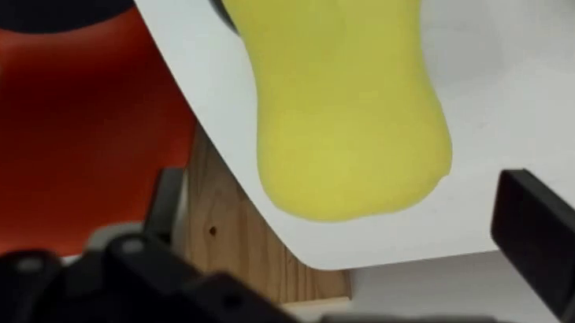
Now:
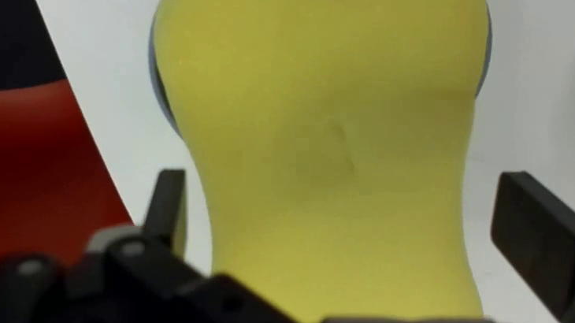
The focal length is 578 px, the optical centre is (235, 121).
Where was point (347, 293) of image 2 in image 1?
[349, 110]
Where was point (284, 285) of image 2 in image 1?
[307, 110]
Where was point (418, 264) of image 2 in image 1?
[395, 85]
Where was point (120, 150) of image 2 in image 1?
[179, 54]
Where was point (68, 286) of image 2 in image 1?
on the gripper
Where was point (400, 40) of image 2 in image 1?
out of view
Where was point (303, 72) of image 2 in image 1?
out of view
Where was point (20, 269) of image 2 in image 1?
on the gripper
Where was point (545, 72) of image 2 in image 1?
out of view
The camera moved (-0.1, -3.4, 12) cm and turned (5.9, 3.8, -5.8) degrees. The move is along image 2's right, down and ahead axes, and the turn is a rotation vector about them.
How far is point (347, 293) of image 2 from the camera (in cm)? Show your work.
Same point in image 1: (349, 110)
Lens distortion: small
Without the rotation = (349, 110) rotated by (-5.9, -3.8, 5.8) degrees = (308, 179)
Disparity in y = 179 − 293 = -114 px
Pixels from centre = 179 − 121 = 58 px
Depth = (focal length × move down − pixels from centre × move ahead) / disparity = (578 × (-3.4) − 58 × 12) / (-114) = (-1965.2 − 696) / (-114) = -2661.2 / (-114) = 23.3 cm
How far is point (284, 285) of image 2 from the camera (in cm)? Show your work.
Same point in image 1: (307, 110)
Lens distortion: small
Without the rotation = (307, 110) rotated by (-5.9, -3.8, 5.8) degrees = (266, 175)
Disparity in y = 175 − 285 = -110 px
Pixels from centre = 175 − 121 = 54 px
Depth = (focal length × move down − pixels from centre × move ahead) / disparity = (578 × (-3.4) − 54 × 12) / (-110) = (-1965.2 − 648) / (-110) = -2613.2 / (-110) = 23.8 cm
